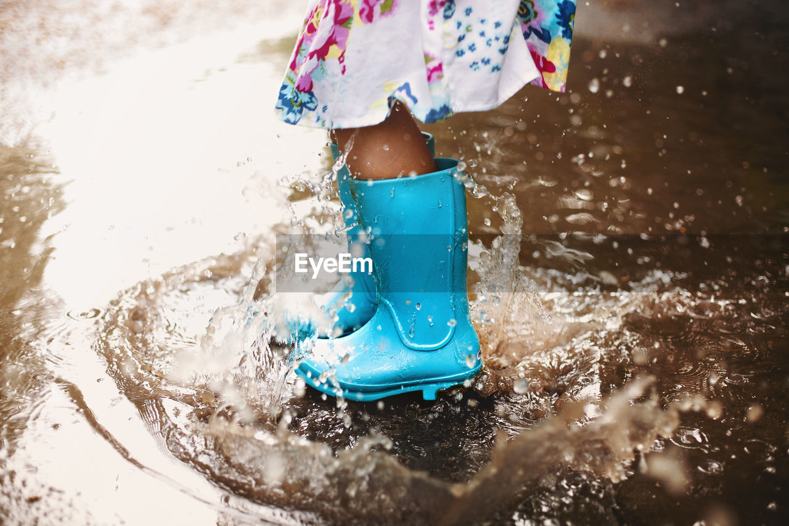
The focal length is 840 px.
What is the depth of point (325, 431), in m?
0.765
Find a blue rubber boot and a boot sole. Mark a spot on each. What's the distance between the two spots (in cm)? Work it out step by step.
Blue rubber boot: at (405, 296), depth ≈ 80.1 cm
Boot sole: at (376, 395), depth ≈ 81.1 cm
Difference in the image plane ≈ 9.9 cm
Depth difference = 81.1 - 80.1 = 1.0 cm
Straight-line distance = √(difference in the image plane² + depth difference²) = √(9.9² + 1.0²) = 10.0 cm
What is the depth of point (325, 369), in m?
0.813
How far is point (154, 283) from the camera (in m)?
0.996
